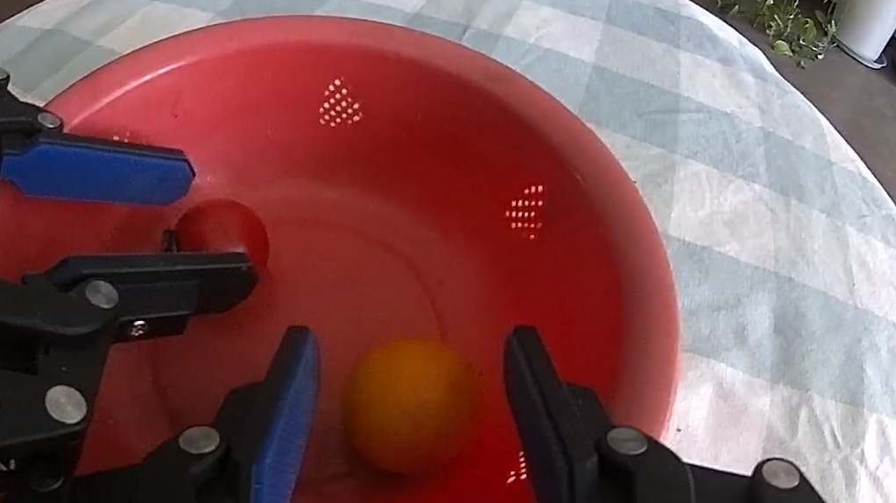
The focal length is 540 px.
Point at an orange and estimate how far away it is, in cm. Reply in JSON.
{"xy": [409, 396], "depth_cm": 12.5}
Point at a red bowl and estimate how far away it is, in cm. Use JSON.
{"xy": [429, 194], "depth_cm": 19.2}
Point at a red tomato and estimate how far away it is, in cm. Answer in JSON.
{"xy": [215, 226], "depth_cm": 15.9}
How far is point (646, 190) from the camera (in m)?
0.220
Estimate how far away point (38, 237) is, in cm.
13.5
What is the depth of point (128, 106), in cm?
16.4
